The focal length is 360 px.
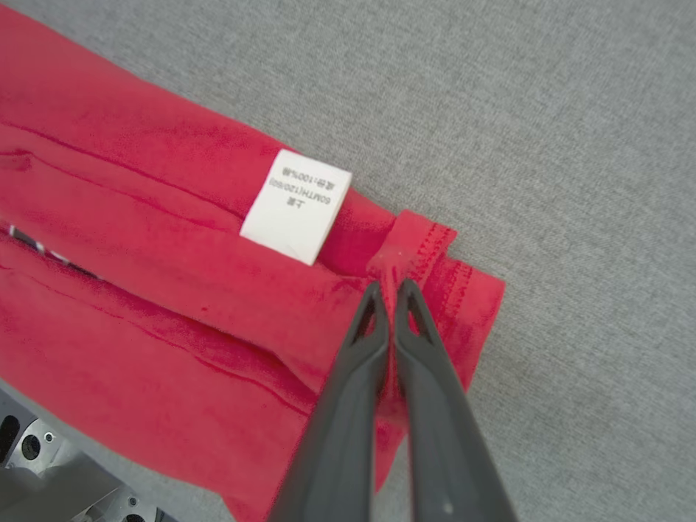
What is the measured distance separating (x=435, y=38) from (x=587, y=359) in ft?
0.459

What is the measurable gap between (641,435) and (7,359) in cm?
26.8

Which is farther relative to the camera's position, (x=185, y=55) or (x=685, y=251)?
(x=185, y=55)

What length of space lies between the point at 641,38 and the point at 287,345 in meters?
0.185

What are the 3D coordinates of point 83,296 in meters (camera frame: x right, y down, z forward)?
(-0.110, 0.015, 0.158)

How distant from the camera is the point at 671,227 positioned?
5.06 inches

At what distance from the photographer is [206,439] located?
147 millimetres

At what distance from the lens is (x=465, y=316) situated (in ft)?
0.418

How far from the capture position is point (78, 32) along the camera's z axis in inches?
6.41

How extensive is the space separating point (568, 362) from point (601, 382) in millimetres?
15

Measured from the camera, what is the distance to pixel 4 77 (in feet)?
0.528

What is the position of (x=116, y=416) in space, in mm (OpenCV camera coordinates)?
(-96, 65, 156)

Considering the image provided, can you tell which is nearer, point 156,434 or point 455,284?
point 455,284

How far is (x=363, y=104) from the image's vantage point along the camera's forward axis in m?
0.144

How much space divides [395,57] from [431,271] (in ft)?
0.288

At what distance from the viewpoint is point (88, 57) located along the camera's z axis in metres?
0.160

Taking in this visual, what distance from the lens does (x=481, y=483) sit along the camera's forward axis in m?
0.053

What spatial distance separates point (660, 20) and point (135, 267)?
9.23 inches

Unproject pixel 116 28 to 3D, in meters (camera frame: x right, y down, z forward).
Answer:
(-0.100, -0.101, 0.160)

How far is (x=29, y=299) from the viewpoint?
0.162 metres
